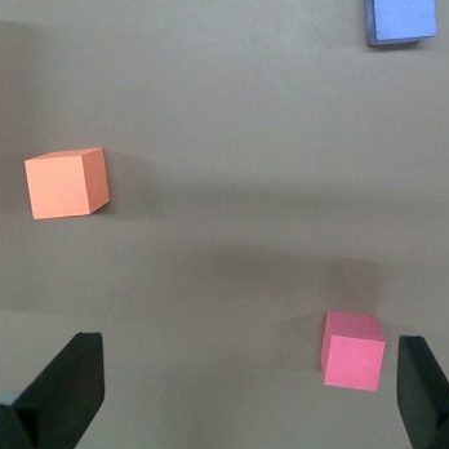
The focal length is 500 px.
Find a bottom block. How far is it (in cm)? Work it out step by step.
Position in the image: (352, 338)
Edges: (348, 387), (357, 314)
Size in the image = √((357 − 348)² + (387 − 314)²) = 74 px
Real size ≈ 7.8 cm
Distance = focal length × real size / size in the image = 500 × 7.8 / 74 = 52.7 cm
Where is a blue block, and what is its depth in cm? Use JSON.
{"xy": [399, 3], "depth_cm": 47.6}
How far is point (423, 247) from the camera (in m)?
0.575
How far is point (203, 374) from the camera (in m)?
0.601
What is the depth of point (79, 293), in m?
0.587
